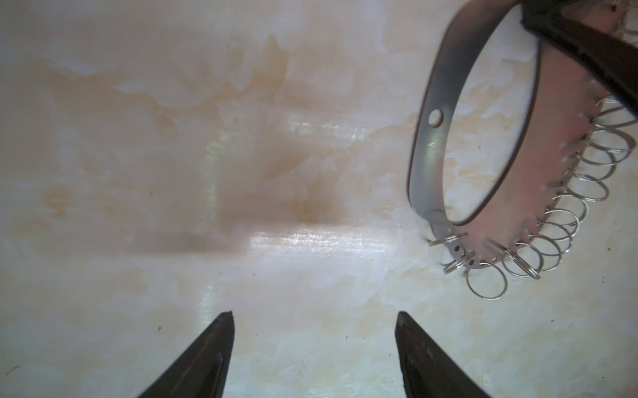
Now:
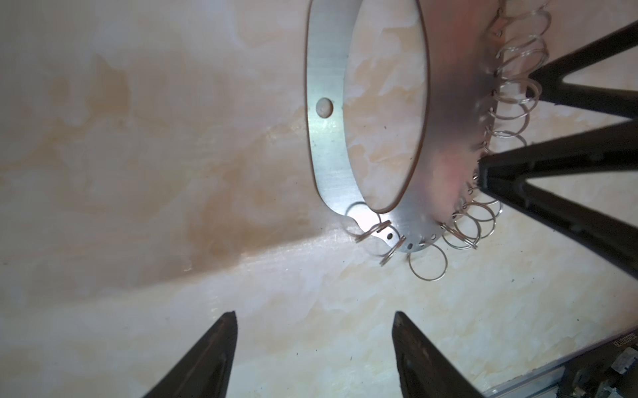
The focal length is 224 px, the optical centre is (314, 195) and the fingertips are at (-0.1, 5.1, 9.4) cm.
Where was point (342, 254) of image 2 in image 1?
[410, 254]
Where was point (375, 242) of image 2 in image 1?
[441, 250]
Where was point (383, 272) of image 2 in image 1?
[440, 281]
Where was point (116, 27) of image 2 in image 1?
[293, 15]
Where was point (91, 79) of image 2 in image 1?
[261, 54]
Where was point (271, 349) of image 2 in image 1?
[326, 326]
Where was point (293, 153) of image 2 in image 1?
[397, 153]
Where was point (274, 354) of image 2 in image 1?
[327, 331]
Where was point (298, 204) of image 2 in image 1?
[387, 199]
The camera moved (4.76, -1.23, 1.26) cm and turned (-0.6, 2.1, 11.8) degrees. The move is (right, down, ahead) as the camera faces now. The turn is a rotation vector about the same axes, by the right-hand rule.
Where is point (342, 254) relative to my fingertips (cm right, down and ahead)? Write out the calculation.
Same point in image 1: (410, 254)
Lens distortion: small
Without the rotation = (410, 254) rotated by (0.6, -2.1, -11.8) degrees = (410, 231)
Parallax in x = 410 - 342 = 68 px
Pixels from centre = 410 - 314 = 96 px
Depth = (focal length * move right - pixels from centre * move ahead) / parallax = (224 * 4.76 - 96 * 1.26) / 68 = (1066.24 - 120.96) / 68 = 945.28 / 68 = 13.9 cm
Right of the camera ≈ 1.8 cm
Down from the camera ≈ 3.5 cm
From the fingertips = (right, down, depth) - fingertips = (1.8, 3.5, 13.9) - (-0.1, 5.1, 9.4) = (1.9, -1.6, 4.5) cm
Would the fingertips close on that exact spot? no
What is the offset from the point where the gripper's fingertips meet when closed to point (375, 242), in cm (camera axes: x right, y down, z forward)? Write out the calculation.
Same point in image 1: (441, 250)
Lens distortion: small
Without the rotation = (441, 250) rotated by (0.6, -2.1, -11.8) degrees = (438, 221)
Parallax in x = 438 - 375 = 63 px
Pixels from centre = 438 - 314 = 124 px
Depth = (focal length * move right - pixels from centre * move ahead) / parallax = (224 * 4.76 - 124 * 1.26) / 63 = (1066.24 - 156.24) / 63 = 910 / 63 = 14.4 cm
Right of the camera ≈ 4.0 cm
Down from the camera ≈ 2.9 cm
From the fingertips = (right, down, depth) - fingertips = (4.0, 2.9, 14.4) - (-0.1, 5.1, 9.4) = (4.1, -2.2, 5.0) cm
Would the fingertips close on that exact spot? no
